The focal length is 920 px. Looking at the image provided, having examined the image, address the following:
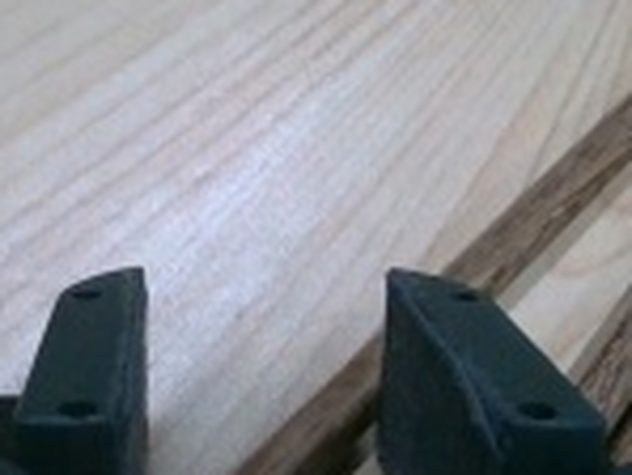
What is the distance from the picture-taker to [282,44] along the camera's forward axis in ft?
0.500

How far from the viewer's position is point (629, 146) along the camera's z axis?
0.149m

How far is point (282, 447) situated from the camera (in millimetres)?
110

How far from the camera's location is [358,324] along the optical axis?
0.405 feet

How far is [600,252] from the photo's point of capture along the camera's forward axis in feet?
0.448

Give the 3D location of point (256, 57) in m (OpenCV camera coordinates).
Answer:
(-0.010, -0.029, 0.150)

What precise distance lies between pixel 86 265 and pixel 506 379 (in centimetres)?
6.6

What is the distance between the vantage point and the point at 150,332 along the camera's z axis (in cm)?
11.8

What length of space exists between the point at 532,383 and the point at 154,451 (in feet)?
0.166

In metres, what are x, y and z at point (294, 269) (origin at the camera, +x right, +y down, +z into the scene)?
(-0.003, 0.004, 0.127)

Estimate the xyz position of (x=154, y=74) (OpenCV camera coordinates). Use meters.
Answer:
(-0.026, -0.026, 0.145)

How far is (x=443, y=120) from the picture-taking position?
0.147 meters

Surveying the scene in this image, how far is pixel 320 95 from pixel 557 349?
5.3cm

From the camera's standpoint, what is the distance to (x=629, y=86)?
0.514ft

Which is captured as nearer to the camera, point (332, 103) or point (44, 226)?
point (44, 226)

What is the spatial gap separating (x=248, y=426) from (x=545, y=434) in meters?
0.050

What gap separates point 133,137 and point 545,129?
63 millimetres

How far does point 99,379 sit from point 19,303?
0.159 ft

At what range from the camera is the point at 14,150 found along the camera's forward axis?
13.2 centimetres

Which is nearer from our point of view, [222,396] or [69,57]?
[222,396]
